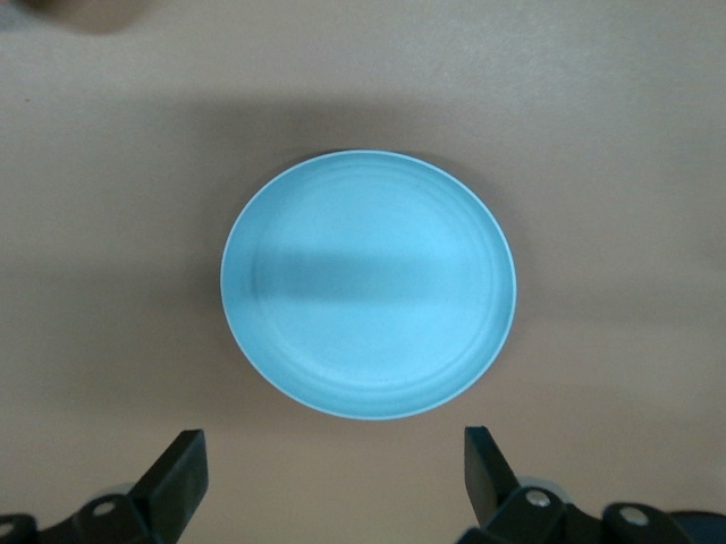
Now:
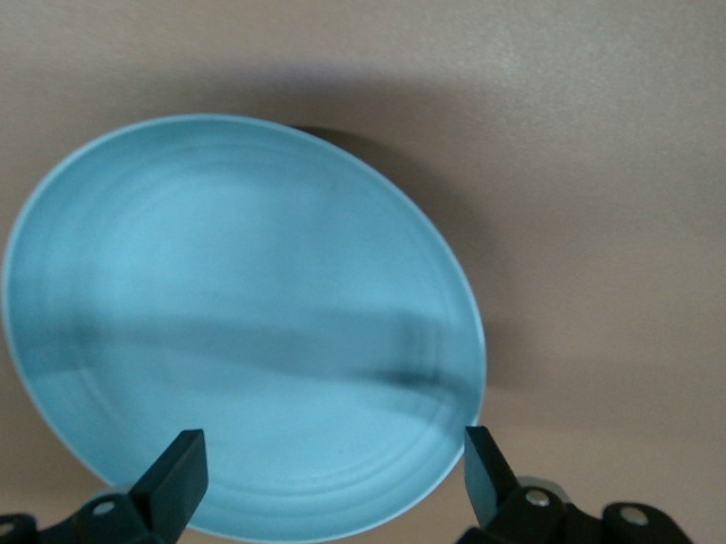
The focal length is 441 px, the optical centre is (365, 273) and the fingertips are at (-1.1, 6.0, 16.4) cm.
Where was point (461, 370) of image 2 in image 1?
[501, 289]
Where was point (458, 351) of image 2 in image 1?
[499, 282]
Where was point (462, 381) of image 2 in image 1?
[502, 296]
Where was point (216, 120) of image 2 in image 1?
[350, 153]
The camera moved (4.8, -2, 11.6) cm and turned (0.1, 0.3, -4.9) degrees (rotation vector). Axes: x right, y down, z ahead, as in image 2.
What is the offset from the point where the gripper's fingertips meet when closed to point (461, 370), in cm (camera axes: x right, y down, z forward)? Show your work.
In image 1: (501, 289)
Lens distortion: small
With the camera's turn undone = (501, 289) rotated by (-0.1, -0.3, 4.9) degrees = (497, 301)
Shift in y = 301 - 370 = -69 px
Pixels from centre = 301 - 273 = 28 px
Depth = (focal length × move down - pixels from centre × move ahead) / shift = (441 × (-2) - 28 × 11.6) / (-69) = (-882 - 324.8) / (-69) = -1206.8 / (-69) = 17.5 cm
Right of the camera = (x - centre x) × depth / focal length = (461 - 365) × 17.5 / 441 = 3.8 cm
Down from the camera = (y - centre y) × depth / focal length = (370 - 273) × 17.5 / 441 = 3.8 cm
From the fingertips = (right, down, depth) - fingertips = (3.8, 3.8, 17.5) - (-1.1, 6.0, 16.4) = (4.9, -2.2, 1.1) cm
Would closing now pinch that exact spot? no
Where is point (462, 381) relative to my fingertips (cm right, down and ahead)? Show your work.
In image 1: (502, 296)
Lens distortion: small
With the camera's turn undone = (502, 296) rotated by (-0.1, -0.3, 4.9) degrees = (497, 308)
Shift in y = 308 - 381 = -73 px
Pixels from centre = 308 - 273 = 35 px
Depth = (focal length × move down - pixels from centre × move ahead) / shift = (441 × (-2) - 35 × 11.6) / (-73) = (-882 - 406) / (-73) = -1288 / (-73) = 17.6 cm
Right of the camera = (x - centre x) × depth / focal length = (462 - 365) × 17.6 / 441 = 3.9 cm
Down from the camera = (y - centre y) × depth / focal length = (381 - 273) × 17.6 / 441 = 4.3 cm
From the fingertips = (right, down, depth) - fingertips = (3.9, 4.3, 17.6) - (-1.1, 6.0, 16.4) = (5.0, -1.7, 1.2) cm
Would closing now pinch that exact spot? no
